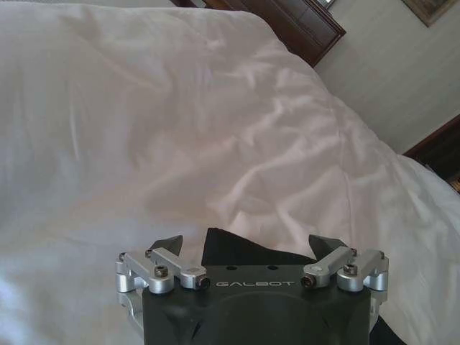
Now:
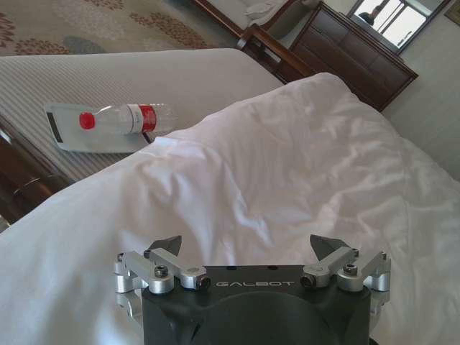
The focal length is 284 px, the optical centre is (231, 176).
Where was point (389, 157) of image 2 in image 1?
[322, 115]
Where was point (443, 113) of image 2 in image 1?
[366, 74]
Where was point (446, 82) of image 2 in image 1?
[370, 41]
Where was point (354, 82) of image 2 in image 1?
[284, 36]
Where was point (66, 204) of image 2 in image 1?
out of view
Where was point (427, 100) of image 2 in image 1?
[353, 60]
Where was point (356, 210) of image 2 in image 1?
[280, 197]
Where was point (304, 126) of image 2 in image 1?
[201, 64]
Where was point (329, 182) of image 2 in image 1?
[238, 153]
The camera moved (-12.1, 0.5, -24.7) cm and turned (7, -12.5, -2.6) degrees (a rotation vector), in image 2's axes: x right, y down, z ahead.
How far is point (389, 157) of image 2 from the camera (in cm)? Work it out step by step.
In image 1: (322, 115)
Lens distortion: small
Corrected for the turn = (322, 115) rotated by (-7, 12.5, 2.6) degrees = (396, 152)
Shift in x = 396 − 389 = 7 px, too small to triangulate
Depth by eye ≈ 97.6 cm
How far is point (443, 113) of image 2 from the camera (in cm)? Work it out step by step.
In image 1: (366, 74)
Lens distortion: small
Corrected for the turn = (366, 74) rotated by (-7, 12.5, 2.6) degrees = (450, 109)
Shift in x = 450 − 443 = 7 px, too small to triangulate
Depth by eye ≈ 299.7 cm
